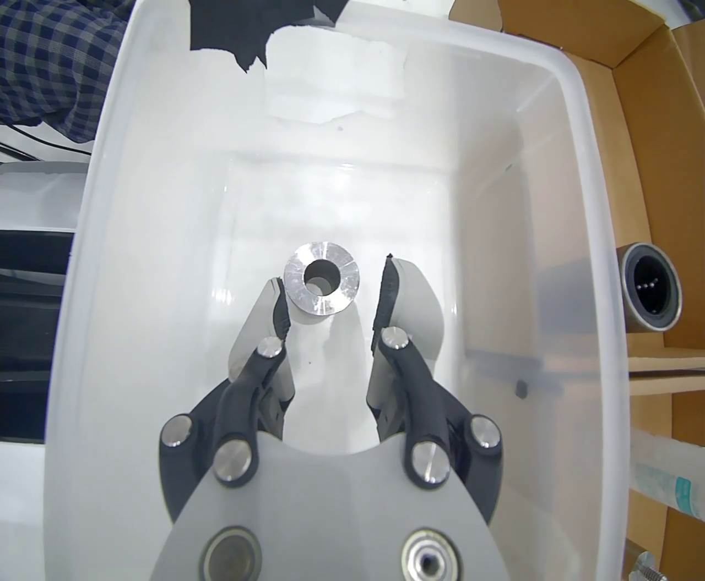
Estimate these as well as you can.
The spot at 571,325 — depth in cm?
10.6

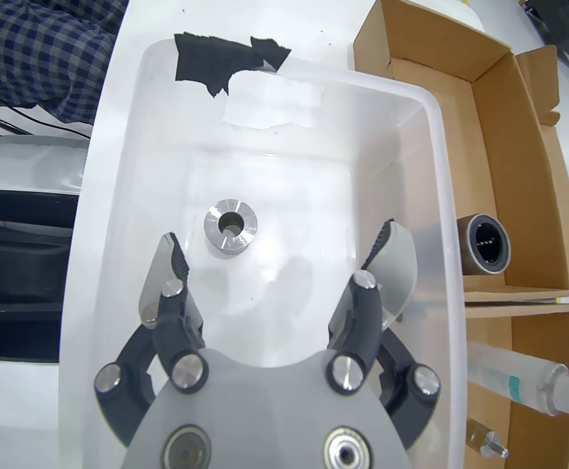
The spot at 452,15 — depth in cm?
33.0

